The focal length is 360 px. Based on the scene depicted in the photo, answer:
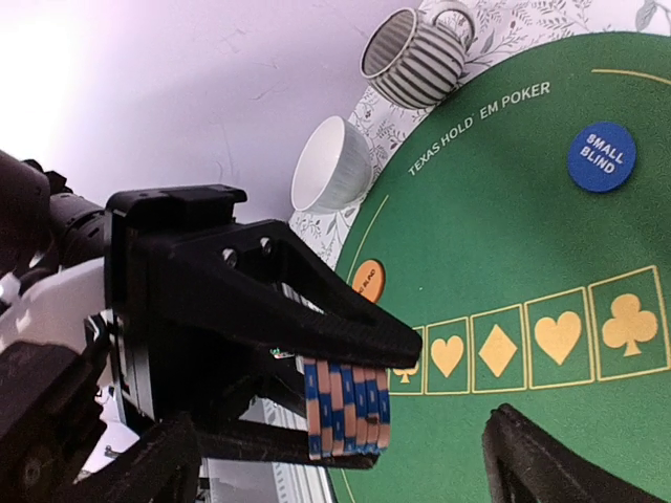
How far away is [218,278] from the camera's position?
0.09 metres

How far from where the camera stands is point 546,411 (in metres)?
0.17

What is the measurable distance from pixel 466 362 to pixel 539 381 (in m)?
0.06

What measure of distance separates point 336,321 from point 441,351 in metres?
0.19

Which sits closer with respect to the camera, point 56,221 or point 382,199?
point 56,221

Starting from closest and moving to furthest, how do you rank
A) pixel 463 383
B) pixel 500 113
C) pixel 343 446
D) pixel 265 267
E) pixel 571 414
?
pixel 343 446 < pixel 265 267 < pixel 571 414 < pixel 463 383 < pixel 500 113

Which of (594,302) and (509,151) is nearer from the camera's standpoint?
(594,302)

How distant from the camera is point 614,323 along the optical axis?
15.0 cm

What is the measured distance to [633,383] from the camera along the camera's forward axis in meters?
0.13

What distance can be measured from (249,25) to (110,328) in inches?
19.74

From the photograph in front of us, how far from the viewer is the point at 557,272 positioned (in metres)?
0.19

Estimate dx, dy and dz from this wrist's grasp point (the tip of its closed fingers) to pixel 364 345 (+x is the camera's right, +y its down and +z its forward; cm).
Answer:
(0.6, -2.7, 0.1)

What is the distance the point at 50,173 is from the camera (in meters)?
0.18

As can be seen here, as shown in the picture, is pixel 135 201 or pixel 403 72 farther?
pixel 403 72

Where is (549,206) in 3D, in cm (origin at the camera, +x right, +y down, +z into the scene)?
(14.0, -2.8, 20.6)

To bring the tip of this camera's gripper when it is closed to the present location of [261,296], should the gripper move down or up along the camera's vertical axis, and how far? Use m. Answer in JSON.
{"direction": "up", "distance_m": 0.040}

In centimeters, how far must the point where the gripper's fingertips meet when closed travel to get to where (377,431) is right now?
1.0

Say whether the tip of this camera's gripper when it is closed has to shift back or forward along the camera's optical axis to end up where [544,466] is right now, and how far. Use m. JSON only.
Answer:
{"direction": "back", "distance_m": 0.030}

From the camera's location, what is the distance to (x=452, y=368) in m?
0.24

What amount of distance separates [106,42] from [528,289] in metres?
0.61

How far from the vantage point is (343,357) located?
0.309 feet

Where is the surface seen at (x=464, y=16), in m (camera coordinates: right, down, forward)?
(0.117, -0.214, 0.265)

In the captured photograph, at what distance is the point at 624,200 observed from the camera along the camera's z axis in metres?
0.16

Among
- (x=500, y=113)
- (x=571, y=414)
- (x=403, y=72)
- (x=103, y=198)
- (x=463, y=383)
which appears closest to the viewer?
(x=571, y=414)

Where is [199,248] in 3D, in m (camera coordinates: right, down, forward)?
(-0.039, 0.000, 0.095)

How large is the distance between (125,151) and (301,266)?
55.6 centimetres

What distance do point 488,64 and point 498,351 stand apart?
0.25m
